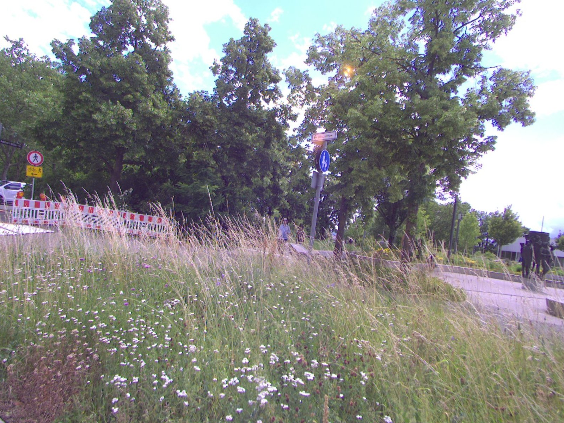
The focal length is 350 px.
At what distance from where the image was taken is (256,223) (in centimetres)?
2064

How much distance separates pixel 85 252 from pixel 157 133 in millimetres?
13478

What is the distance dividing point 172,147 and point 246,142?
12.2 ft

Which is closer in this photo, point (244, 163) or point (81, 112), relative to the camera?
point (81, 112)

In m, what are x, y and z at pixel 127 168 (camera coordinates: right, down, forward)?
(-8.62, -2.31, 19.05)

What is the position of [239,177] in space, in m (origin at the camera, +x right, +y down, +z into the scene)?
(-2.22, -1.71, 18.09)

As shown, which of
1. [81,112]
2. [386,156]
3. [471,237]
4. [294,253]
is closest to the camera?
[294,253]

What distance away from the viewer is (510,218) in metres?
32.2

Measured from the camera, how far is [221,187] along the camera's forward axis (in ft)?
61.8

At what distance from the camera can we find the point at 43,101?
1803cm

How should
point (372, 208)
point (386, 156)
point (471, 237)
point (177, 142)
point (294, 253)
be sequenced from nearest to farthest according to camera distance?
point (294, 253) → point (386, 156) → point (372, 208) → point (177, 142) → point (471, 237)

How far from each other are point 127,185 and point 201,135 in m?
5.79

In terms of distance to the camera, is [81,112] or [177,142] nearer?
[81,112]

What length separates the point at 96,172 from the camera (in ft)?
72.2

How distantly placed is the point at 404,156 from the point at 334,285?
7.25 m

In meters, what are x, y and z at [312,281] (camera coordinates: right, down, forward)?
(0.52, 1.16, 5.98)

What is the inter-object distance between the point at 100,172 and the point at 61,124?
4.73 metres

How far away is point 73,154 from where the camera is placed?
19.9 m

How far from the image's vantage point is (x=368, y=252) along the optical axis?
22176 mm

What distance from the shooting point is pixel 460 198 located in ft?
86.4

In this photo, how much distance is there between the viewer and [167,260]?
4843 mm

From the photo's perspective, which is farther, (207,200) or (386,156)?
(207,200)

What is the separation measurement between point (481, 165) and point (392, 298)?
22408 millimetres
